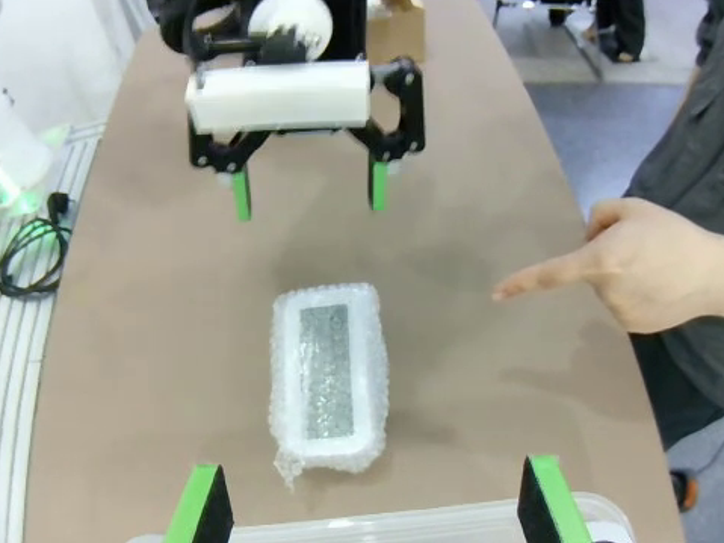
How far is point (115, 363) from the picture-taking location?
0.514 m

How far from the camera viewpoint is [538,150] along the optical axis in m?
0.631

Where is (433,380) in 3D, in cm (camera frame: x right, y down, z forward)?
(6.3, 9.6, 47.7)

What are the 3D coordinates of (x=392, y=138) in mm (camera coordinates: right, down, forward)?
(19, -86, 348)

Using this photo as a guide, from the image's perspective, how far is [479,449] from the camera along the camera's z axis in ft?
1.430

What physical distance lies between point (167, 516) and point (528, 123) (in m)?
0.598

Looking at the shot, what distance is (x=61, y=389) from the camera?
502mm

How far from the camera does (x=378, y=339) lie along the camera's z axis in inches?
17.19

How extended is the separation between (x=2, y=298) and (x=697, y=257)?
2.978 feet

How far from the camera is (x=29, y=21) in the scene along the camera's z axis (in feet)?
5.178

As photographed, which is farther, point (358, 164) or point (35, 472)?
point (358, 164)

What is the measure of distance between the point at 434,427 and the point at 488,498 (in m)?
0.077

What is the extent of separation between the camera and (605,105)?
207.9 cm

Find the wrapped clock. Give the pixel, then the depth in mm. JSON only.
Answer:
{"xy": [324, 372], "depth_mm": 425}

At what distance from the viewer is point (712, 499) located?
45.95 inches

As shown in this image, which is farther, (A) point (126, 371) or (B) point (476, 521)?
(A) point (126, 371)

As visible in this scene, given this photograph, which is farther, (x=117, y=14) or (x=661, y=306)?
(x=117, y=14)

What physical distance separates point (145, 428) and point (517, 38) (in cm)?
244.6
